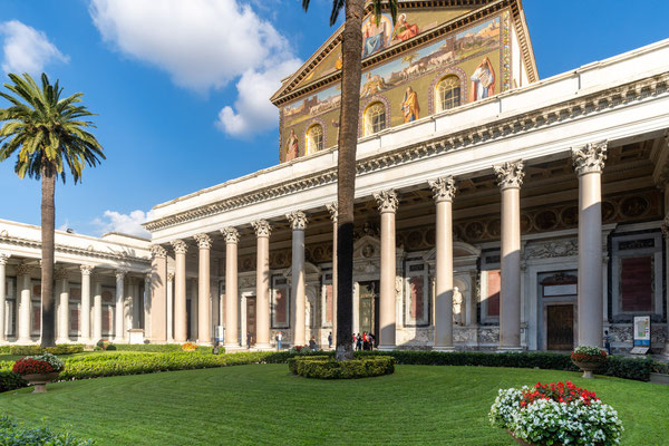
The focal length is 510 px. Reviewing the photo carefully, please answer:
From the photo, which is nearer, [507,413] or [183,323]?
[507,413]

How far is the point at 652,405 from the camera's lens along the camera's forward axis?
38.7ft

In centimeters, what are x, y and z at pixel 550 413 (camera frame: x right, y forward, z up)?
(251, 600, -222)

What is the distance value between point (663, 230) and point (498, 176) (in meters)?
8.91

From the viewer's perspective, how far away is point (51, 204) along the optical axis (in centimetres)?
3497

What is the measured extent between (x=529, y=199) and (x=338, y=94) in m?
15.3

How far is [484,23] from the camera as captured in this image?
3006cm

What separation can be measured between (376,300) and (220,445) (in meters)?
28.4

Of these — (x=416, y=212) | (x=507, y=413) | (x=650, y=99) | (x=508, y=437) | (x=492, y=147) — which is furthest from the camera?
(x=416, y=212)

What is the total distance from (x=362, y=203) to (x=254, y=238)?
14.6 meters

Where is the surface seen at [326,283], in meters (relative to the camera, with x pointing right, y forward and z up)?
(-0.65, 40.12, -4.74)

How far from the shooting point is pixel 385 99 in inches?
1341

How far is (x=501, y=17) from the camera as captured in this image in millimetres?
29469

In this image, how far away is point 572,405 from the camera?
6.09m

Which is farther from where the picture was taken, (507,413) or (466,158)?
(466,158)

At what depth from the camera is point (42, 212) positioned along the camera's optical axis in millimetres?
34750

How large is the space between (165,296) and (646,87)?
35.5 m

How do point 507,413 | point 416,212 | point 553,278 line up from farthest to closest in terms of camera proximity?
point 416,212 → point 553,278 → point 507,413

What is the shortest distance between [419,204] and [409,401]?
875 inches

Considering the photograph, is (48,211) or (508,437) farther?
(48,211)

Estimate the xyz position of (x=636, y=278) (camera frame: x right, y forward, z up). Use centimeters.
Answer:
(1505, 2569, -275)

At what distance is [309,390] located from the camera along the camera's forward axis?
47.2ft

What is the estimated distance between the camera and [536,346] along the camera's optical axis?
2838cm
